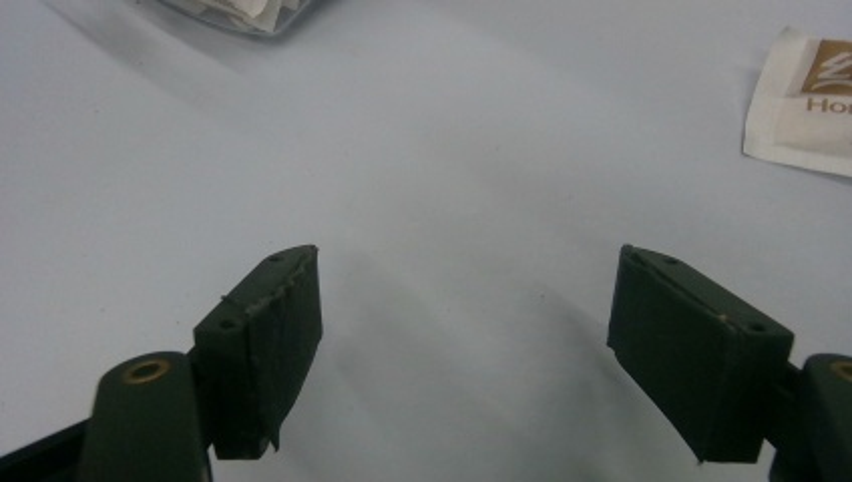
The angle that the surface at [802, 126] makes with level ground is 15 deg.
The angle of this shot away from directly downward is 28 deg.
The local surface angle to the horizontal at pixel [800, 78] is 47 deg.
